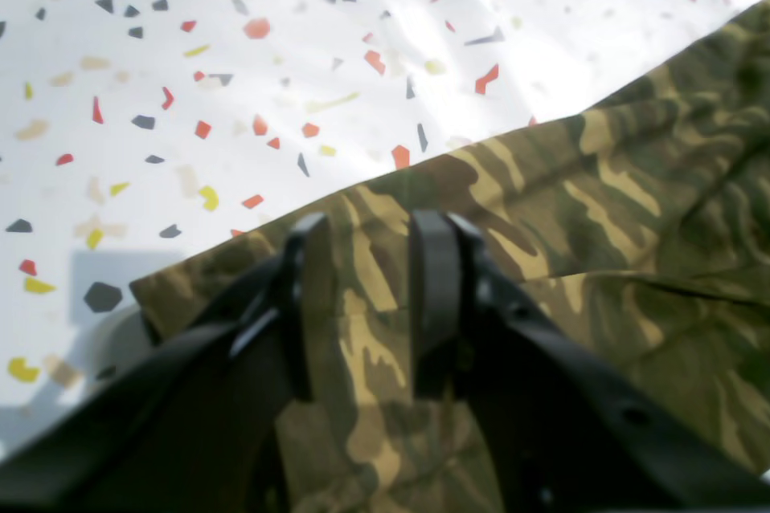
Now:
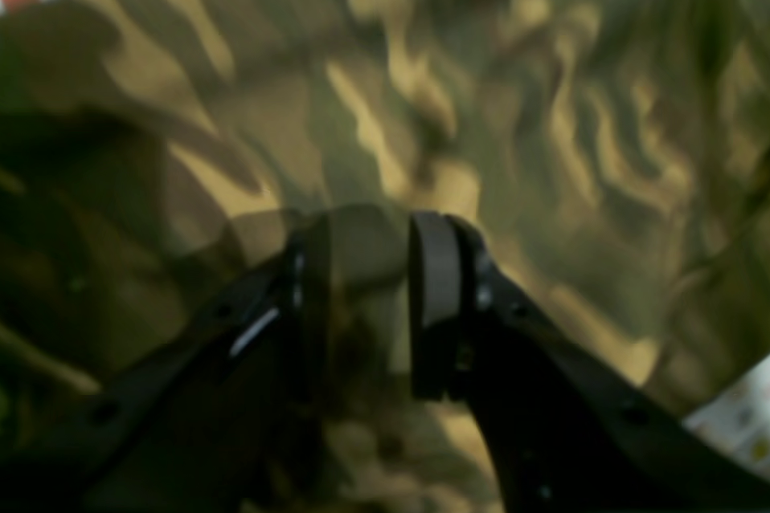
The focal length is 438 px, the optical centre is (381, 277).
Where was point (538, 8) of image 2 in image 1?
[677, 141]
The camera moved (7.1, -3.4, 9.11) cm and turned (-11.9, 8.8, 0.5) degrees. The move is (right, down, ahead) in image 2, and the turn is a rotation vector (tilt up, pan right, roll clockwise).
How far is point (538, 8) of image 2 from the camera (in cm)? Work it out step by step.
In image 1: (677, 141)
Lens distortion: small
Without the rotation = (677, 141) rotated by (11.9, -8.8, -0.5) degrees = (606, 48)
Disparity in x = 606 - 538 = 68 px
Pixels from centre = 606 - 381 = 225 px
Depth = (focal length * move right - pixels from centre * move ahead) / disparity = (438 * 7.1 - 225 * 9.11) / 68 = (3109.8 - 2049.75) / 68 = 1060.05 / 68 = 15.6 cm
